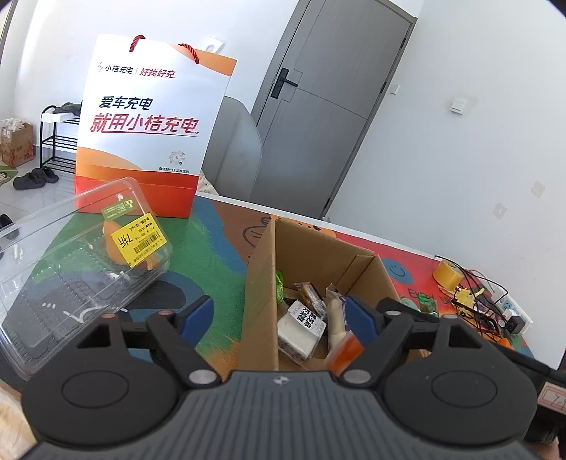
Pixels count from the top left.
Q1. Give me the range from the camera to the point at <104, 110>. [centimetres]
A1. 26.1

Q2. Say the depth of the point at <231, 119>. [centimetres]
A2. 87.7

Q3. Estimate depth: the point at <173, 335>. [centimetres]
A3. 7.9

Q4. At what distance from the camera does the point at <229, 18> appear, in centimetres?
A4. 129.2

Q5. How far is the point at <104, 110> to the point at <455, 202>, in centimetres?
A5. 129.6

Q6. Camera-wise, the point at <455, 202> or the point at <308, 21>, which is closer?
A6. point at <455, 202>

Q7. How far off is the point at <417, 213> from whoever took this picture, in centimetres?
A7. 125.8

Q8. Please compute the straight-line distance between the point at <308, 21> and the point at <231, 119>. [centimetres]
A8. 124.6

